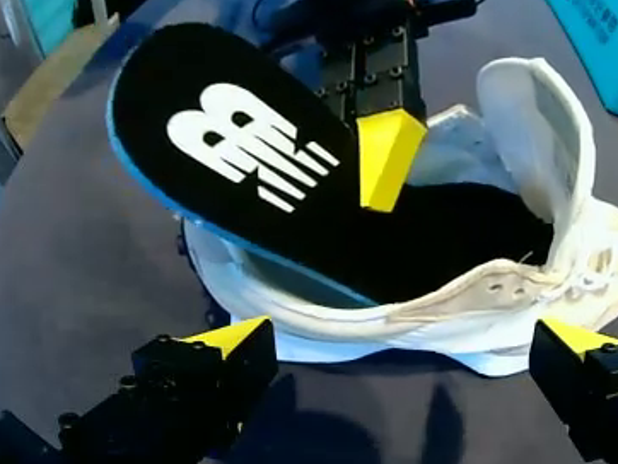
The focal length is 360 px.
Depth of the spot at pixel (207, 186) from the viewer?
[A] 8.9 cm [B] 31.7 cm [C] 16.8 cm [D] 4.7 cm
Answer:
A
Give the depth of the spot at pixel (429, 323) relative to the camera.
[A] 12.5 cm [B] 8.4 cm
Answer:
A
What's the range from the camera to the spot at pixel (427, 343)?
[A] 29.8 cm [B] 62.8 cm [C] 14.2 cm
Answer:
C
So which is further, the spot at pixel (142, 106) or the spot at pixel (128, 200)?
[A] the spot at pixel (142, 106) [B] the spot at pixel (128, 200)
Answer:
B
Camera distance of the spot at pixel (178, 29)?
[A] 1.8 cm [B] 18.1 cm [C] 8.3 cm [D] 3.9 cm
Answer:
C
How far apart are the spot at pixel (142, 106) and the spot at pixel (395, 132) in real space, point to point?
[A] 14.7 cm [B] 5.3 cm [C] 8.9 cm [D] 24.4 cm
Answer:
C
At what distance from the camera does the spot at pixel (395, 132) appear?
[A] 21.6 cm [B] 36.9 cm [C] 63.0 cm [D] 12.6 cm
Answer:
D
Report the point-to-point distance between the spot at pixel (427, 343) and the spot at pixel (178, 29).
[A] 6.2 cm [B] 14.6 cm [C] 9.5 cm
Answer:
B
